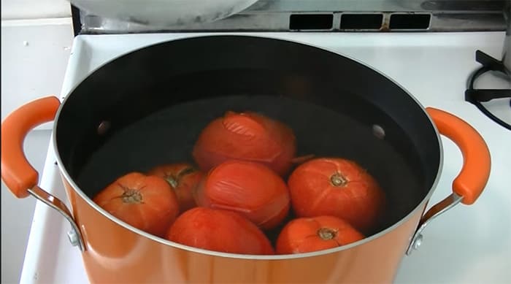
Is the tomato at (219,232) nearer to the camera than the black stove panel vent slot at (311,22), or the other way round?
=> tomato
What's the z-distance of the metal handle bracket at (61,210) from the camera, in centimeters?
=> 77.8
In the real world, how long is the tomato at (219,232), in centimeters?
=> 7.2
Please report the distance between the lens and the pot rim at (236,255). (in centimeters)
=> 71.0
